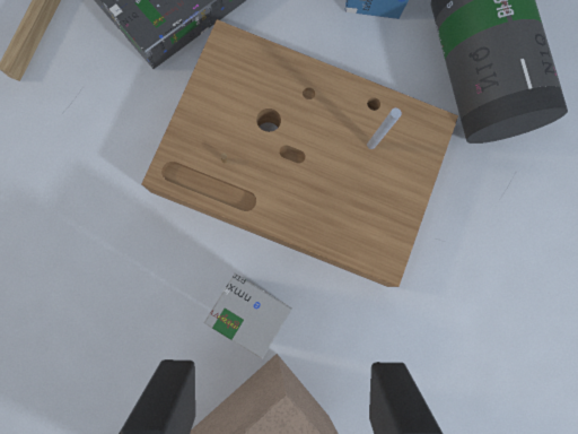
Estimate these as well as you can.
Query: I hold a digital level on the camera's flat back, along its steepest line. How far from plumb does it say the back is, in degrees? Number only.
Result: 81
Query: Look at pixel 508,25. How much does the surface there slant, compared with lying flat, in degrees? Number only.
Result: 11
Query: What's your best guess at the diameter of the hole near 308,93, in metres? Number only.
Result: 0.01
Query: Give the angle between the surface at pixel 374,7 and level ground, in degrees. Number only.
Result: 90
